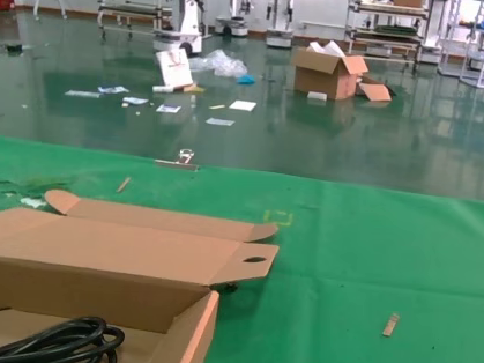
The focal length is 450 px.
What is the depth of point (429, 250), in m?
0.59
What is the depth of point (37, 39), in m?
5.01
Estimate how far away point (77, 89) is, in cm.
364.1
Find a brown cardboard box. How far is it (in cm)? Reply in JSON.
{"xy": [327, 74], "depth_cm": 408.6}
